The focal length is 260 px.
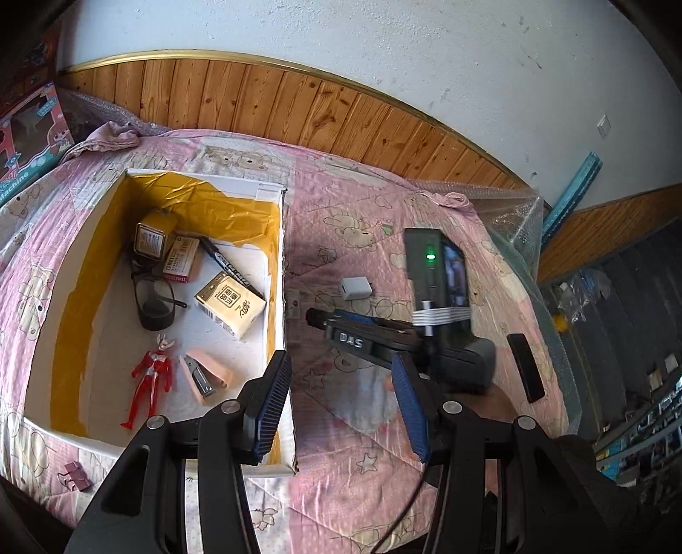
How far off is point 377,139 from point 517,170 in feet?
1.770

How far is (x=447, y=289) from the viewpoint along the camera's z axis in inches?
6.50

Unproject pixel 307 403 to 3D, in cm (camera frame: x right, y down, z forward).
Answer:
(-3.9, 13.4, 28.5)

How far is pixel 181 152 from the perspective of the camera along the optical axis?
1.493ft

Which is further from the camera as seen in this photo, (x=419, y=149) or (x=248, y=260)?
(x=419, y=149)

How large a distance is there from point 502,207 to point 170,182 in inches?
39.75

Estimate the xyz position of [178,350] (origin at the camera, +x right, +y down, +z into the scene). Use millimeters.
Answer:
(-189, 72, 256)

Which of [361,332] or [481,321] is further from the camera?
[481,321]

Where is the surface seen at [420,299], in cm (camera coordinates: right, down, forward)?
(5.4, 0.7, 17.4)

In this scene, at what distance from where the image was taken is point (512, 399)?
0.411m

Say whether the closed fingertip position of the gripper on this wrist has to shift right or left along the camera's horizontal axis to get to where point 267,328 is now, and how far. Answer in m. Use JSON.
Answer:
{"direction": "left", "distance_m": 0.082}

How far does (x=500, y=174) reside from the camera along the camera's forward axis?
0.720m

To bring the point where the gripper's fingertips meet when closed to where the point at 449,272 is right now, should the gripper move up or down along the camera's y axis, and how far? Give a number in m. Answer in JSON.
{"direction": "up", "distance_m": 0.046}

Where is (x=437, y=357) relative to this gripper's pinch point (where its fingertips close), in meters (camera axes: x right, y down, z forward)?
(0.063, 0.010, 0.028)

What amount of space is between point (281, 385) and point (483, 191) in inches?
36.29

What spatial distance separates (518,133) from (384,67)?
0.489m

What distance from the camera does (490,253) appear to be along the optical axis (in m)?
0.690

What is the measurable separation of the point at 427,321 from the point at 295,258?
0.280 m

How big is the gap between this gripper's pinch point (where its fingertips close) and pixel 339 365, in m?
0.211

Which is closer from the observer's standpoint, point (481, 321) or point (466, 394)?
point (466, 394)

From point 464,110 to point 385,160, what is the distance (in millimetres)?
283

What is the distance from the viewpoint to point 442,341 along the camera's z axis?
159mm

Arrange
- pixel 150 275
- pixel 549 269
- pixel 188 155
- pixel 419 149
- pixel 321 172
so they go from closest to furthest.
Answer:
pixel 150 275 → pixel 188 155 → pixel 321 172 → pixel 419 149 → pixel 549 269

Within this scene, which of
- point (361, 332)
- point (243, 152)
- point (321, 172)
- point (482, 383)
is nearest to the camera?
point (482, 383)

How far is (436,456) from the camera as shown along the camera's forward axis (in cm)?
6.3

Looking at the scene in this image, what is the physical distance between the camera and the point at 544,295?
51.72 inches

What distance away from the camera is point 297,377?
0.983 feet
